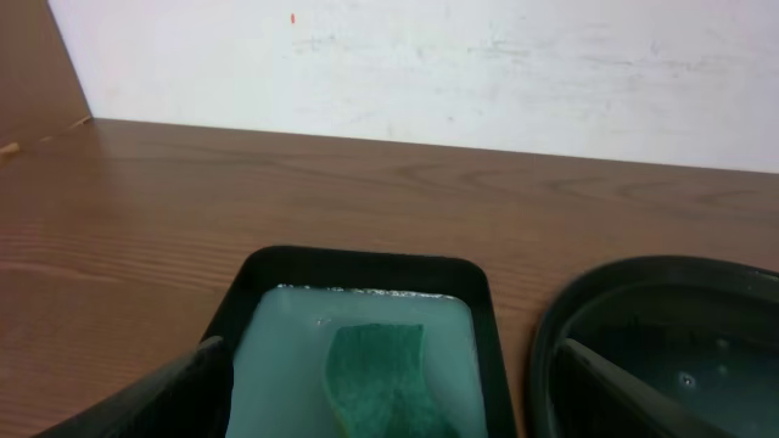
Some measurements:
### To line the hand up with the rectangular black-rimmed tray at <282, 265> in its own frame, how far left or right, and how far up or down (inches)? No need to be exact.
In the gripper's frame, pointing the fingers straight at the rectangular black-rimmed tray at <282, 265> calls for a shift of 4 in left and 4 in down.

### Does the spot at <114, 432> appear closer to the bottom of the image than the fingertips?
Yes.

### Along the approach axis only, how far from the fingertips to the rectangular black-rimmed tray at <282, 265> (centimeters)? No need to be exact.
20 cm or so.

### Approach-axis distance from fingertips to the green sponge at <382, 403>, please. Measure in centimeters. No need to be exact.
It's 9 cm.

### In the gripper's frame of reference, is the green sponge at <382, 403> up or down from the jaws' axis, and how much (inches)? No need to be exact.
The gripper's vertical error to the green sponge at <382, 403>, expressed in its own frame, is 5 in down.

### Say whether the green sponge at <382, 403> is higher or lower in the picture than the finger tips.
In the picture, the green sponge at <382, 403> appears lower than the finger tips.

